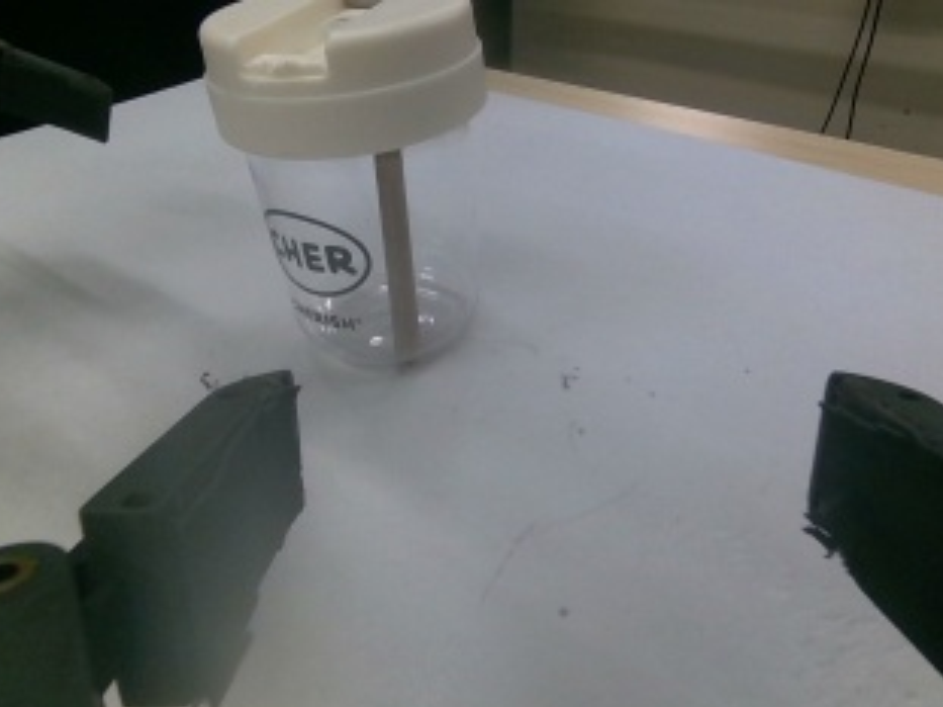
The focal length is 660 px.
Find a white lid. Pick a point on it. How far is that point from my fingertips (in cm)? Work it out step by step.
Where the fingertips would meet: at (548, 401), depth ≈ 11.2 cm
White lid: at (338, 80), depth ≈ 16.7 cm
Ahead = object depth - fingertip depth = 16.7 - 11.2 = 5.5 cm
Right of the fingertips ≈ -4.9 cm
Down from the fingertips ≈ -7.8 cm
Straight-line distance = √(ahead² + right² + down²) = √(5.5² + (-4.9)² + (-7.8)²) = 10.7 cm
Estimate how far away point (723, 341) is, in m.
0.244
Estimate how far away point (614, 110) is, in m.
0.498
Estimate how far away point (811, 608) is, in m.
0.162
